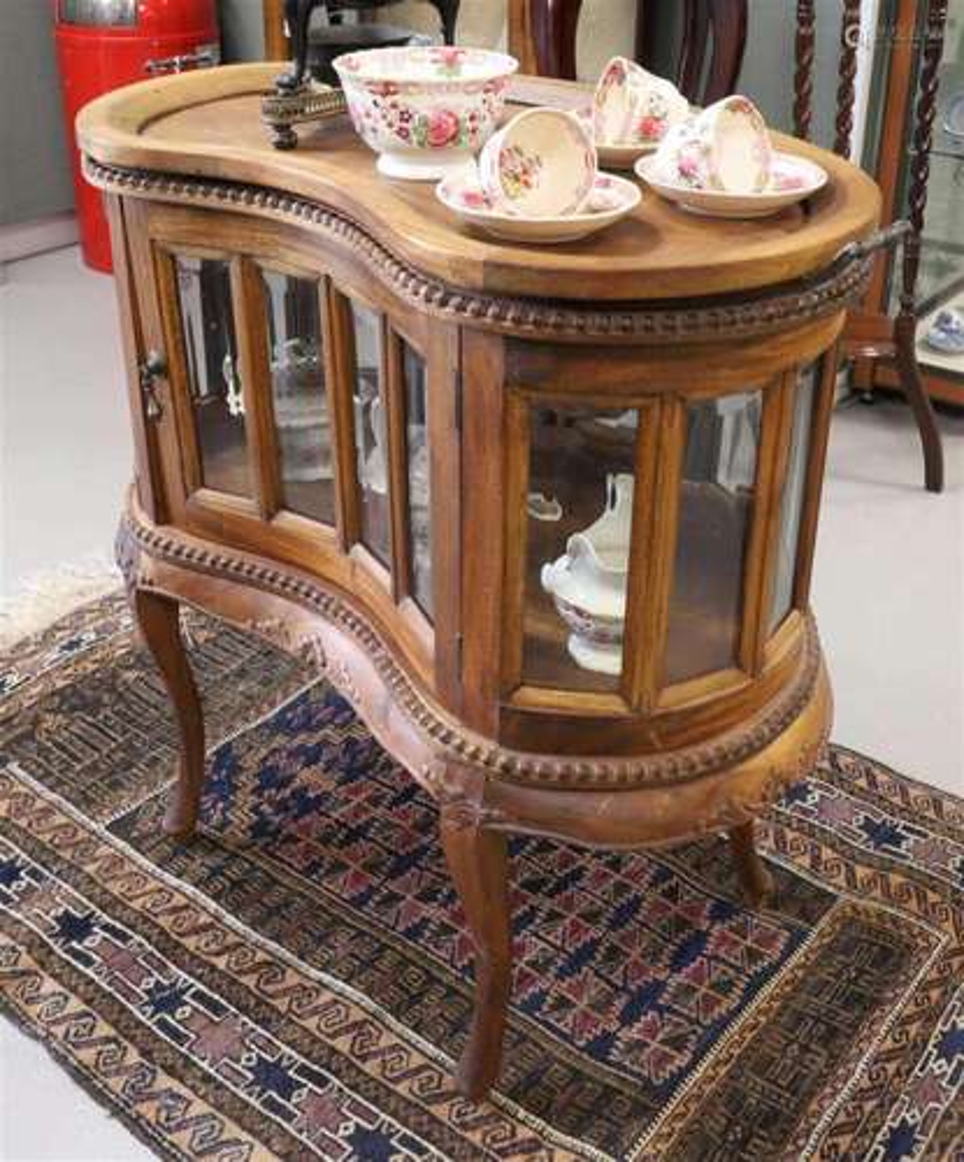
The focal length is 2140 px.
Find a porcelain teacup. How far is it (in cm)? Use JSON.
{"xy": [718, 149], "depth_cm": 159.7}
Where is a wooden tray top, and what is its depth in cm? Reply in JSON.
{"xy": [433, 231], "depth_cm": 152.7}
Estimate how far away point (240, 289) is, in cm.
177.2
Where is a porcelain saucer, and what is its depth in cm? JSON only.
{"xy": [523, 228], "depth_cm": 151.0}
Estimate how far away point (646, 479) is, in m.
1.535
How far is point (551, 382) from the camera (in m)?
1.506
